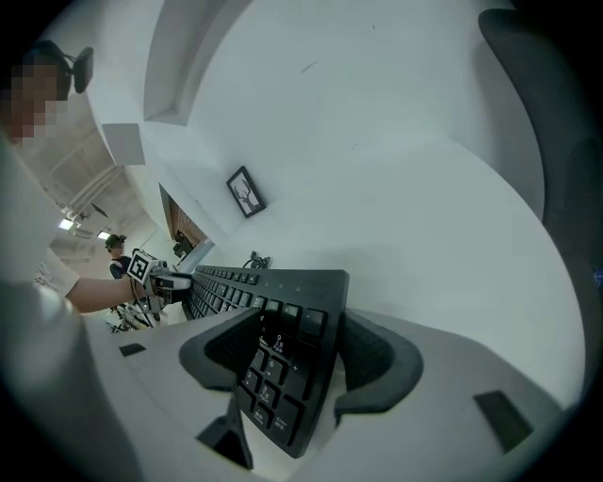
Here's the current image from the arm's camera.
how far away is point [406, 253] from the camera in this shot 113 millimeters.
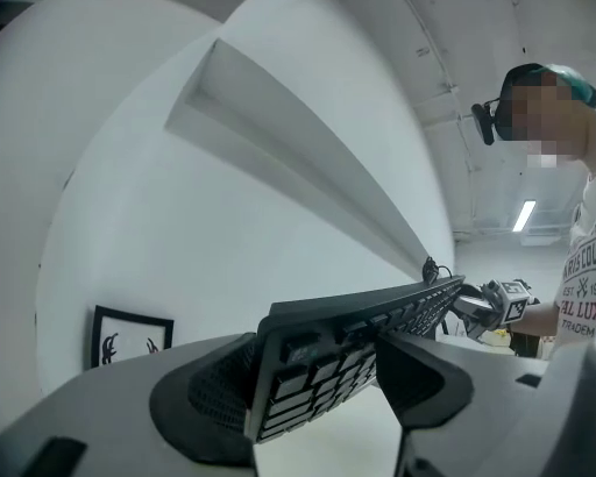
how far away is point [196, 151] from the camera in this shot 356 millimeters.
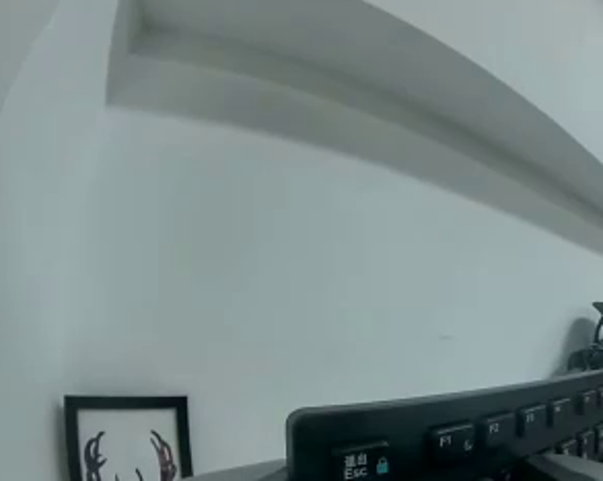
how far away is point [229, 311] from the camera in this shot 420 millimeters.
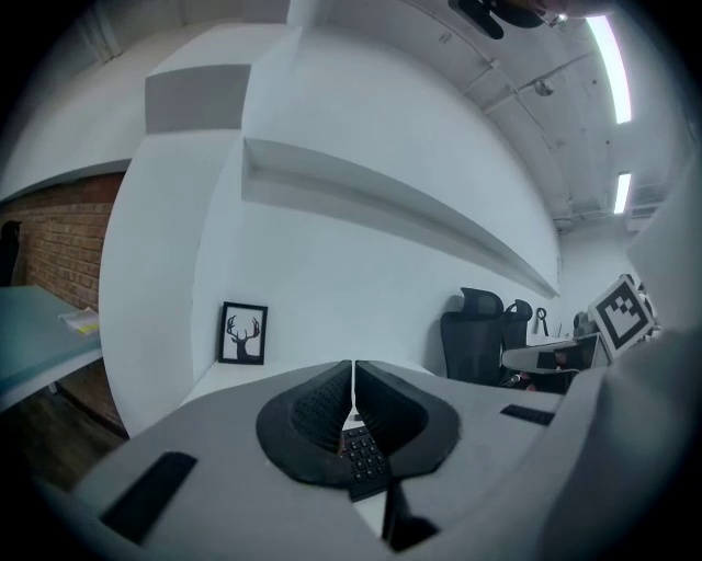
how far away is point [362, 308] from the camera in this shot 657 millimeters.
